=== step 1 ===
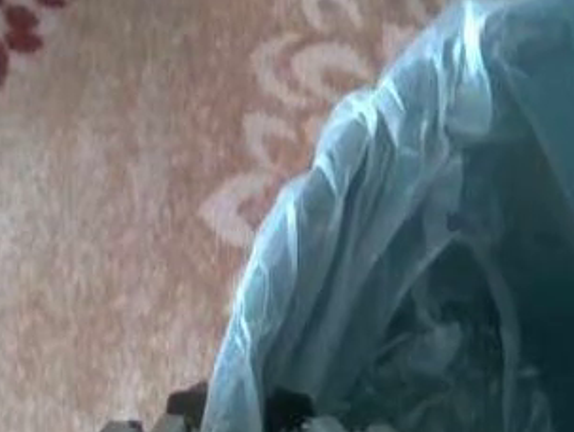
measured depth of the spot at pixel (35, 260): 405 mm
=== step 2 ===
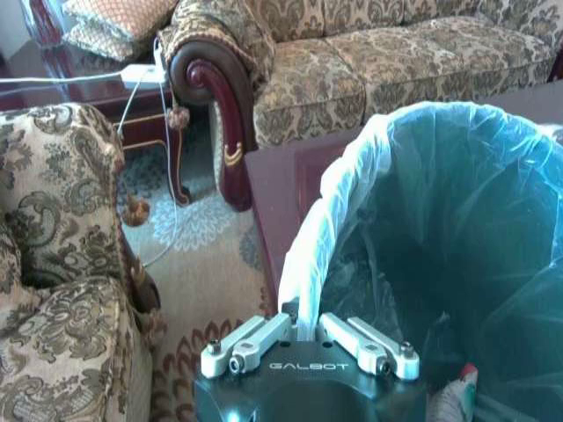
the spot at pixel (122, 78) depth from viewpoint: 1199 mm
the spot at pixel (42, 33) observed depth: 1481 mm
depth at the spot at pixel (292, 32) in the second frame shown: 1618 mm
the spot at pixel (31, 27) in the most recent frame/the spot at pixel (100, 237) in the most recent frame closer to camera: the spot at pixel (100, 237) in the most recent frame
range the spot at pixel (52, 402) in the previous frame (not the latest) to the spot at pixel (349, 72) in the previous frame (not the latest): 259 mm
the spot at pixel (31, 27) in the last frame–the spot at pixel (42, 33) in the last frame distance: 50 mm
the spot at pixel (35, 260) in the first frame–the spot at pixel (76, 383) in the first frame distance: 74 mm
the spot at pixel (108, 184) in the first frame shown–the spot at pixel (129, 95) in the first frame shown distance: 54 mm
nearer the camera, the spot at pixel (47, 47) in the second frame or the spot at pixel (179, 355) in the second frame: the spot at pixel (179, 355) in the second frame
